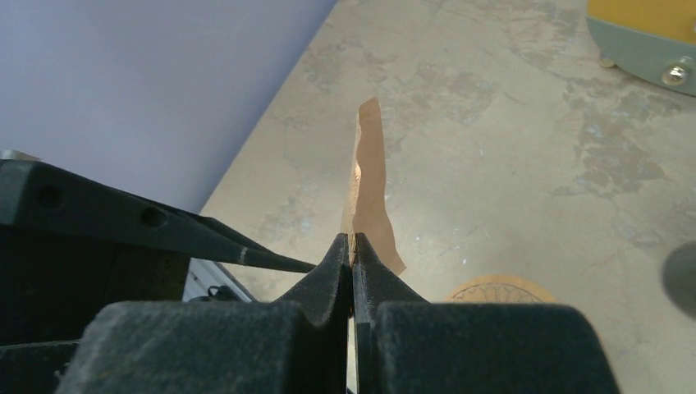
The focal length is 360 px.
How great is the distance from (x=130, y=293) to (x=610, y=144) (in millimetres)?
515

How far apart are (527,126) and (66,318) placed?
1.696 ft

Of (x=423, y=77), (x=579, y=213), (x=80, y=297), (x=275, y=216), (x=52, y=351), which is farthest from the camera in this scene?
(x=275, y=216)

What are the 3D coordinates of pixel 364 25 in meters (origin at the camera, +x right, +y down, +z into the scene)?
(0.019, -0.334, 0.670)

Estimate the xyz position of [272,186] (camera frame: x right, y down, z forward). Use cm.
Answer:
(-15.0, -2.9, 64.9)

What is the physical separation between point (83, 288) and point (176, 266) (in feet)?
0.170

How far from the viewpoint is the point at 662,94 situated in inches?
16.93

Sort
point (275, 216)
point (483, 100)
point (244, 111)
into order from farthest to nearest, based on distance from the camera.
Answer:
point (244, 111), point (275, 216), point (483, 100)

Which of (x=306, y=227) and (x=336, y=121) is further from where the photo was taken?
(x=336, y=121)

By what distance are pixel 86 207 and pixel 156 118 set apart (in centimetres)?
55.3

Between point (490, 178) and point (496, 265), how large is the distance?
11.9 cm

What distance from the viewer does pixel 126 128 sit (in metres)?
0.572

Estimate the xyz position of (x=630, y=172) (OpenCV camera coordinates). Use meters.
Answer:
(0.329, -0.036, 0.420)

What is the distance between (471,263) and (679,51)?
12.40 inches

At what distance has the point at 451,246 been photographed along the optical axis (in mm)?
483

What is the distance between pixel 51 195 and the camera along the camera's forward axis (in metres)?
0.116

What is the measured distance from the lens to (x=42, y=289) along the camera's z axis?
0.123 metres

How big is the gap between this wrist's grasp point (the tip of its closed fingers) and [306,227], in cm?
44.9

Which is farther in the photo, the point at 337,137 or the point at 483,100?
the point at 337,137

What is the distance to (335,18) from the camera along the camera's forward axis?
2.327ft

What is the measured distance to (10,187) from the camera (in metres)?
0.108

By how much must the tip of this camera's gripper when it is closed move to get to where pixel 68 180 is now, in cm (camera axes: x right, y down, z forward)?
(-9.4, -2.2, -3.2)

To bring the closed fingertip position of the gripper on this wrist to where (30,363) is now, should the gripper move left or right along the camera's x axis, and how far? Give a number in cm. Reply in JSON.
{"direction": "left", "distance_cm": 9.9}

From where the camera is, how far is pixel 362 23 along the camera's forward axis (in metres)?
0.675

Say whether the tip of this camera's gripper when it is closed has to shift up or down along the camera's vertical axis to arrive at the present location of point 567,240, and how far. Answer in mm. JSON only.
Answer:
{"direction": "down", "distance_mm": 31}

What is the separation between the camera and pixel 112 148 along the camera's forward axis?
0.569 m
